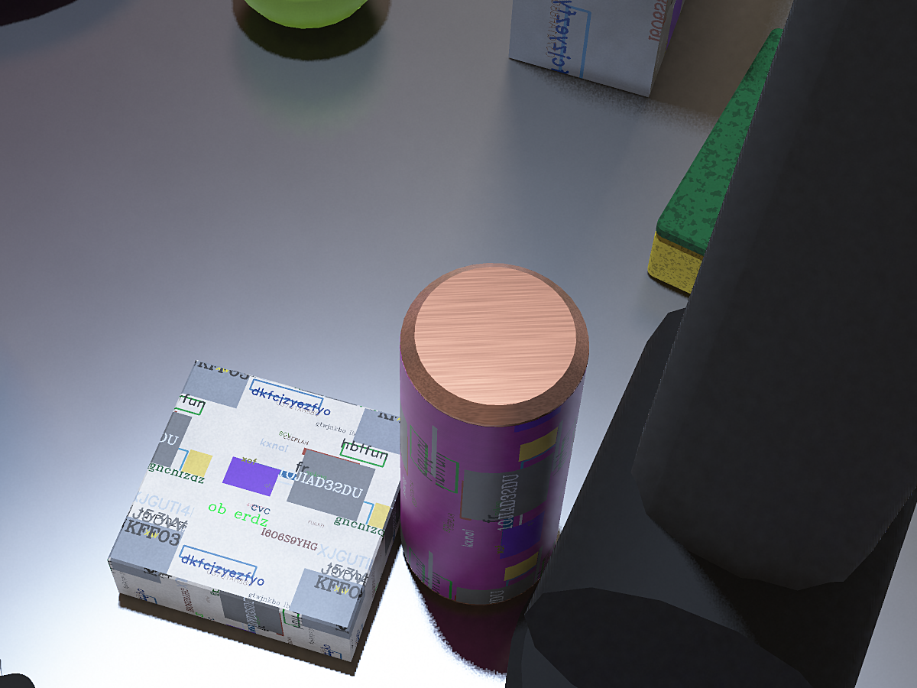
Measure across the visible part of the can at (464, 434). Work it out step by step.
Physical size ≈ 5.1 cm
Opposite edges: (400, 434), (575, 434)
Size in the image = 575 - 400 = 175 px
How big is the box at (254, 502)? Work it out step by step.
Physical size ≈ 8.5 cm
Opposite edges: (147, 471), (392, 544)
Size in the image = √((392 - 147)² + (544 - 471)²) = 256 px
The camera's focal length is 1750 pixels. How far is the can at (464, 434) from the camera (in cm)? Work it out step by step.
Depth = focal length × physical size / size in the image = 1750 × 5.1 / 175 = 51.0 cm
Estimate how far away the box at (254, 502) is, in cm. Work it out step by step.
Depth = focal length × physical size / size in the image = 1750 × 8.5 / 256 = 58.1 cm
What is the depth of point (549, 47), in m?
0.70
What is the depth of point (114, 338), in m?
0.64
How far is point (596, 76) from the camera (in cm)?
70.3
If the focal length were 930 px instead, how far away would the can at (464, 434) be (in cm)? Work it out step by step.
Depth = focal length × physical size / size in the image = 930 × 5.1 / 175 = 27.1 cm
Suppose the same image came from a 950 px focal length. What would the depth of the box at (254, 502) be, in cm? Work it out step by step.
Depth = focal length × physical size / size in the image = 950 × 8.5 / 256 = 31.5 cm
